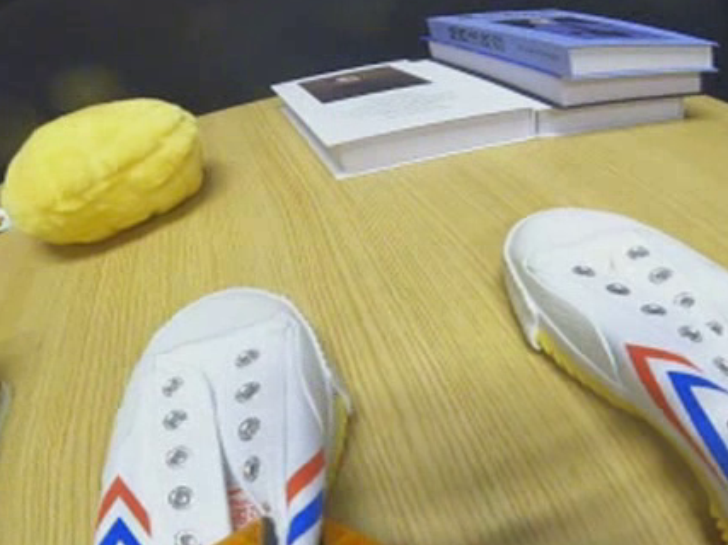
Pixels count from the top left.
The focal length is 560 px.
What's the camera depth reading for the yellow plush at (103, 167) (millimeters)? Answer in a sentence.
The distance from the camera to the yellow plush at (103, 167) comes out to 333 millimeters.

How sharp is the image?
Somewhat soft and blurry.

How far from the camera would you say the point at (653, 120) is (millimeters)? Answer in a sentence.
In camera coordinates, the point at (653, 120) has a depth of 421 millimeters.

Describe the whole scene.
A table with a light wood-grain surface holds a pair of white sneakers in the foreground and a fuzzy yellow plush on the left. Several books sit toward the back right, some of them stacked. The background beyond the table is dark.

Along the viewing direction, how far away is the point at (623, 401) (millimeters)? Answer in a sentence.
From the lens, the point at (623, 401) is about 175 millimeters away.

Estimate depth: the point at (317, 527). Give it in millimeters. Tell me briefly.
The depth of the point at (317, 527) is 124 millimeters.

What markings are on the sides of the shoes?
The shoes have angled red and blue stripes on their sides.

